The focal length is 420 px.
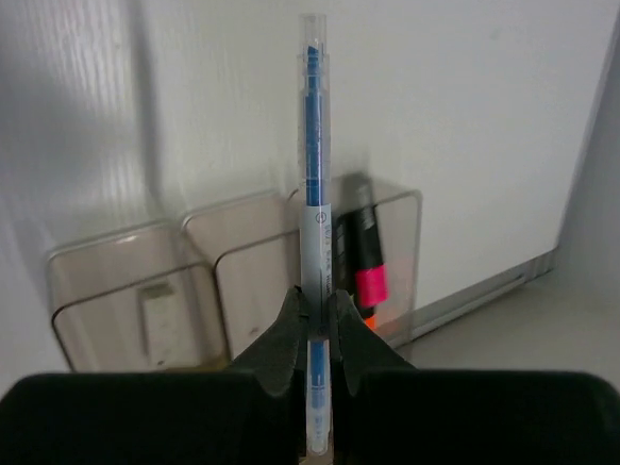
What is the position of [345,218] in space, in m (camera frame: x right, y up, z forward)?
(0.028, 0.011, 0.333)

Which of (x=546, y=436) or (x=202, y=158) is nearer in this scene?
(x=546, y=436)

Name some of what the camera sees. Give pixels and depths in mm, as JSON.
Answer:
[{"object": "thin blue pen", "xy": [315, 195], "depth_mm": 131}, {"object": "small eraser", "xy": [156, 312], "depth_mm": 272}]

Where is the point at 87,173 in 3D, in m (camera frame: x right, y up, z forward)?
(-0.123, 0.032, 0.236)

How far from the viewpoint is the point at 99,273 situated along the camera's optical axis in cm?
25.7

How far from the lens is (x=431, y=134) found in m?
0.368

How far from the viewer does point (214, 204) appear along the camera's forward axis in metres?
0.283

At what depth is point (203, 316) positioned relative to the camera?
1.009ft

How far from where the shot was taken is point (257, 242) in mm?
309

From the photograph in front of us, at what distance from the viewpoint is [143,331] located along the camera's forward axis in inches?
11.18

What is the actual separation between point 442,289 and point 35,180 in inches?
15.30

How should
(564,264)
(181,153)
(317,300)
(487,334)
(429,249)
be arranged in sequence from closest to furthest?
(317,300), (181,153), (429,249), (487,334), (564,264)

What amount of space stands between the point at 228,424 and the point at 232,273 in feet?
0.893

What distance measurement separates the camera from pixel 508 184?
0.460 m

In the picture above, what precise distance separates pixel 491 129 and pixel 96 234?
1.186ft

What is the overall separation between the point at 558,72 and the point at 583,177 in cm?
21.8

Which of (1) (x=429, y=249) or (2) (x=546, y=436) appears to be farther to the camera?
(1) (x=429, y=249)

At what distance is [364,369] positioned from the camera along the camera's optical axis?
0.266 feet
